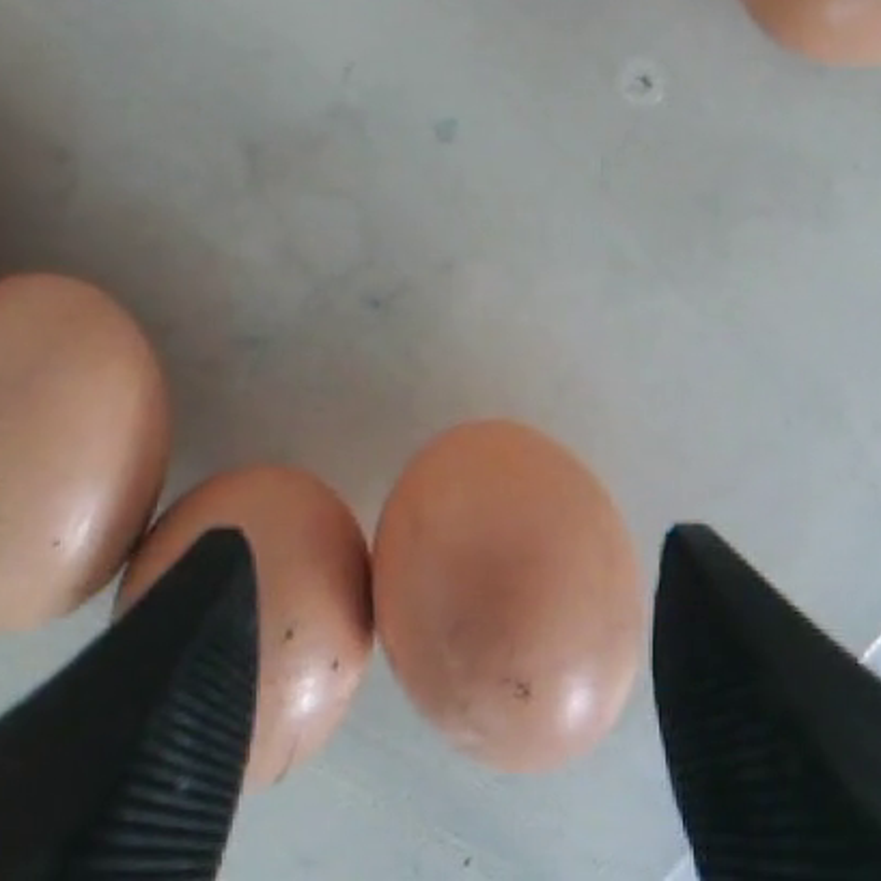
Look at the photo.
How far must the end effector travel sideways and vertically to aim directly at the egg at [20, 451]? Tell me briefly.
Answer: Move 6.2cm left and 0.1cm up.
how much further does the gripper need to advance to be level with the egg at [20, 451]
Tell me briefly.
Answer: The egg at [20, 451]: 3.5cm.
